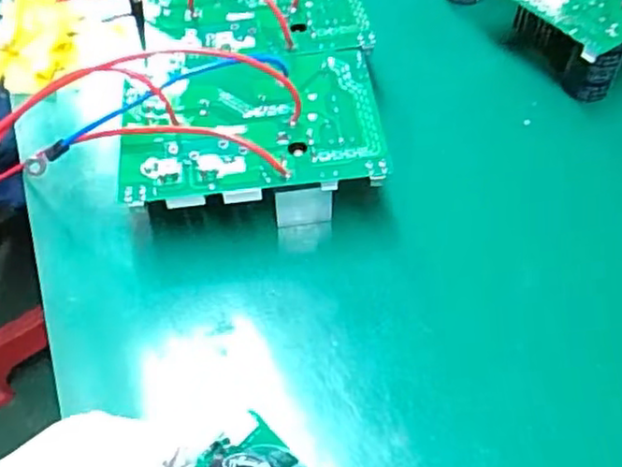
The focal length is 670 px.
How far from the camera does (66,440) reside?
0.927ft

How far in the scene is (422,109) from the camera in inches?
20.44

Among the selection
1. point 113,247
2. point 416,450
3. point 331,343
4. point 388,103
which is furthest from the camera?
point 388,103

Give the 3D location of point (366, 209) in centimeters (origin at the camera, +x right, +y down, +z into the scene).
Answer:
(3.7, -1.6, 44.6)

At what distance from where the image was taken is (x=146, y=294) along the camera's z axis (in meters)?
0.406

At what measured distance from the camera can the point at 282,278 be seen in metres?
0.410

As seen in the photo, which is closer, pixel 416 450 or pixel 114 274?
pixel 416 450

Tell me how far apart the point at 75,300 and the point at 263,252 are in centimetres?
11.7

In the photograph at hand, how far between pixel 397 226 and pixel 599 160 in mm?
157

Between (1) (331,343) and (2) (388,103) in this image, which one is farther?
(2) (388,103)

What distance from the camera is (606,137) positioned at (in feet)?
1.591

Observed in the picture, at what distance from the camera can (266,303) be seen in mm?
400

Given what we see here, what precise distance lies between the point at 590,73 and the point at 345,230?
20.7cm

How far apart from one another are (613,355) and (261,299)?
0.730ft

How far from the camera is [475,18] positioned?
1.866 feet

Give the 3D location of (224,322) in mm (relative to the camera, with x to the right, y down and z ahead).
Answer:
(-51, 52, 393)

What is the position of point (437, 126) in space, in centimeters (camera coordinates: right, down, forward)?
(9.4, -8.0, 50.2)

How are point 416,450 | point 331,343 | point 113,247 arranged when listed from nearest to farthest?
point 416,450
point 331,343
point 113,247

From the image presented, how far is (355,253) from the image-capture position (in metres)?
0.425

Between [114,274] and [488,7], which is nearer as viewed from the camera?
[114,274]

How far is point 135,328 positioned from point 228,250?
7.6 cm

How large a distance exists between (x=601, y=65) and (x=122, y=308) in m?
0.357

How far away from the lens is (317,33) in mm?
466
